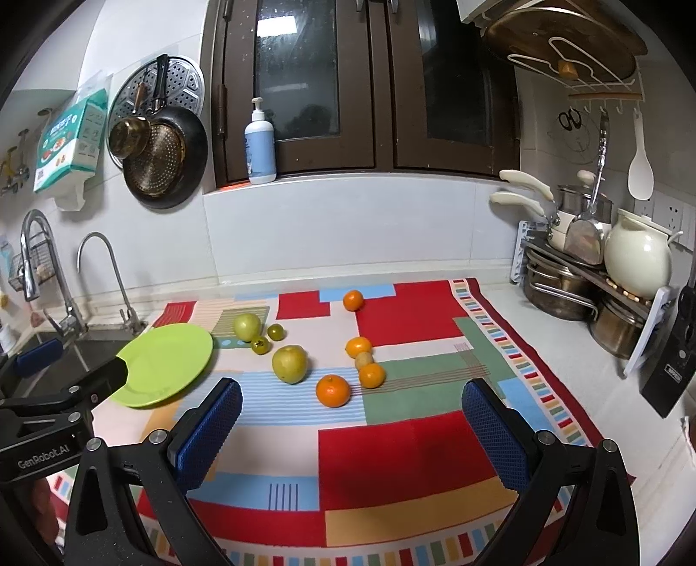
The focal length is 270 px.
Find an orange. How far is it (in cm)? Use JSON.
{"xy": [332, 388], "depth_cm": 30.4}
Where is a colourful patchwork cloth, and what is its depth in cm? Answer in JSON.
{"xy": [387, 478], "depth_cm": 22.2}
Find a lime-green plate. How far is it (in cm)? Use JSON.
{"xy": [165, 358], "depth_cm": 38.2}
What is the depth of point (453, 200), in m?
0.532
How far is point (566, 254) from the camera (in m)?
0.423
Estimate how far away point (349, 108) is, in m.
0.481
